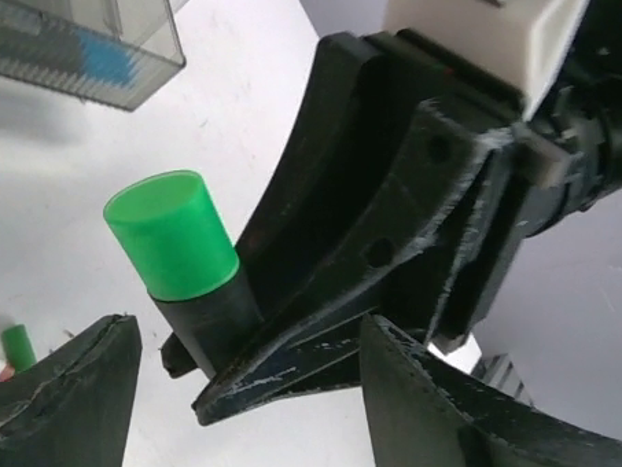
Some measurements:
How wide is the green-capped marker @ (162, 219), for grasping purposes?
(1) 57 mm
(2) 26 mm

(2) 26 mm

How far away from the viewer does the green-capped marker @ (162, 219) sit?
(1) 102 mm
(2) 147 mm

(2) 147 mm

